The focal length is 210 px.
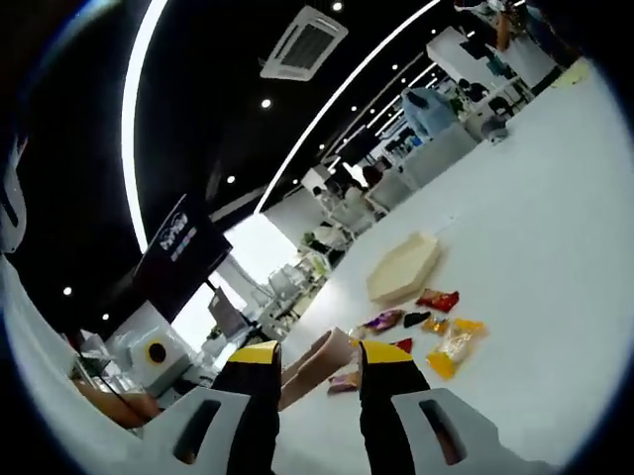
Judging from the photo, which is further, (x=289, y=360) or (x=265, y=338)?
(x=265, y=338)

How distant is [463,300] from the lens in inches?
9.63

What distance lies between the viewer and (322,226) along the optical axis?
3728mm

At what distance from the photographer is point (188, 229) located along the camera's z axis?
0.81m

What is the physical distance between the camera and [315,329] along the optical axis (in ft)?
2.02

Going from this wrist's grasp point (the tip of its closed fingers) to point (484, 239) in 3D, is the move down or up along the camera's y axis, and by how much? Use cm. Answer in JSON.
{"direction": "up", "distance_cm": 6.5}

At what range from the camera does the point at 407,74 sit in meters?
4.19

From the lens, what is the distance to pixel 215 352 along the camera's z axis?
2153mm

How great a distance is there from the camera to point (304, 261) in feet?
15.51

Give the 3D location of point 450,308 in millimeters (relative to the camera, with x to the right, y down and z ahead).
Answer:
(189, 92, 255)

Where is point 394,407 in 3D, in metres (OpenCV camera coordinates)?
(0.025, 0.054, 0.051)

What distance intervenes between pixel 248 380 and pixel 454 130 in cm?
128.0

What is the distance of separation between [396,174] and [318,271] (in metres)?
2.95

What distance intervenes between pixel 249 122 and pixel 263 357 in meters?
3.39

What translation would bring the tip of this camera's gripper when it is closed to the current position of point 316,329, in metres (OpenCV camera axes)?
(-0.025, 0.204, 0.484)

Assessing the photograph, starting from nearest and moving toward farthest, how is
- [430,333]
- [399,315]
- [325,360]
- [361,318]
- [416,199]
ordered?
1. [325,360]
2. [430,333]
3. [399,315]
4. [361,318]
5. [416,199]

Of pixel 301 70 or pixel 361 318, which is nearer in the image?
pixel 361 318

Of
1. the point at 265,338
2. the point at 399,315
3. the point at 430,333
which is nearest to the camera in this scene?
the point at 430,333

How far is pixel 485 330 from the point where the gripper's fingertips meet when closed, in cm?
19.0

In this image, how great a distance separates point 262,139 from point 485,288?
389.2 centimetres

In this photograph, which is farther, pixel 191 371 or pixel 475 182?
pixel 475 182

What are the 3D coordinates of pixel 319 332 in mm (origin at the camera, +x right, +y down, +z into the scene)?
(-4, 252, 572)

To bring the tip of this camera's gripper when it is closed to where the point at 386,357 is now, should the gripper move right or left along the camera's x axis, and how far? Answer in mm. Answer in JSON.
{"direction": "right", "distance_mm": 19}

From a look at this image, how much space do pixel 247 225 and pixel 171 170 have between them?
3.33m

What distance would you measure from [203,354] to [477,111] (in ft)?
14.76

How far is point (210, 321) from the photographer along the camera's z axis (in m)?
3.78

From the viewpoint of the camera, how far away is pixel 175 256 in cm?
82.0
